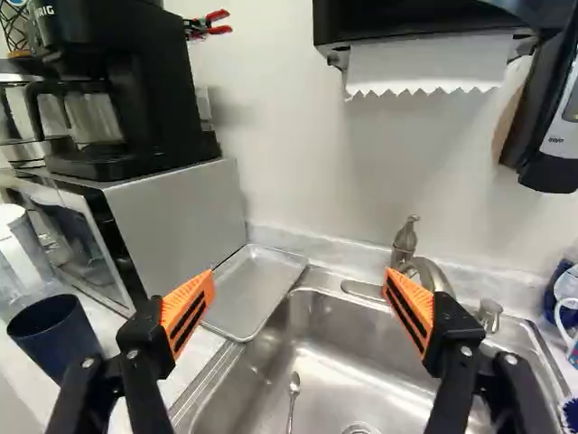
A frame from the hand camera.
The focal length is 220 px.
Does the spoon at [293, 398] fall at a range of less than 20 centimetres from the camera? (Y/N) N
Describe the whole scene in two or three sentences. A stainless steel sink with a spoon in it sits below a wall-mounted paper towel dispenser. To the left, a black coffee maker stands on a microwave, with a dark blue cup and a metal tray on the counter nearby. Two orange and black gripper fingers reach in from the bottom of the view.
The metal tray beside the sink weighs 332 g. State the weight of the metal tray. The metal tray weighs 332 g.
quick q: the sink at [339, 366] under 30 centimetres from the cam? (Y/N) N
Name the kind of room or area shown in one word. Kitchen
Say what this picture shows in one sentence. A gripper with two orange-tipped fingers is held over a metal sink, beside a counter with a microwave and a coffee maker.
